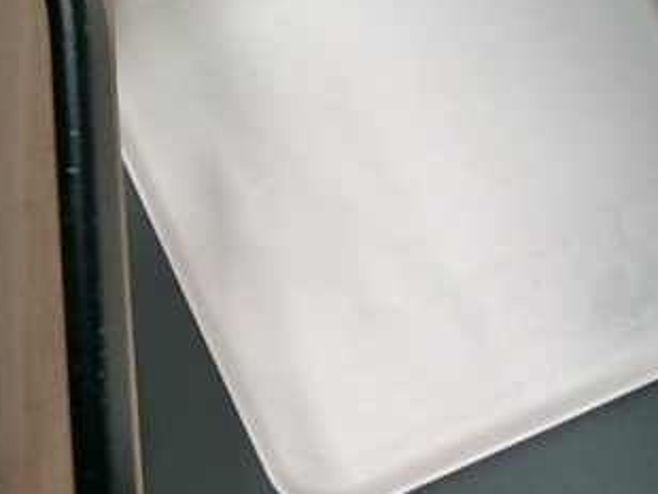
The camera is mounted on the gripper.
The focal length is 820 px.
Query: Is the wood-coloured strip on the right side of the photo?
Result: No, the wood-coloured strip is on the left side.
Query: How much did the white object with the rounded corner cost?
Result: The photo doesn't show its price, so I can't tell.
Query: Has the spot at (151, 302) got more than 300 millimetres of space between it and the camera?
Result: Yes.
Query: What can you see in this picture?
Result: A close-up of a pale, flat object with a rounded corner and a raised rim lies on a dark grey surface, next to a wood-coloured strip with a black edge on the left.
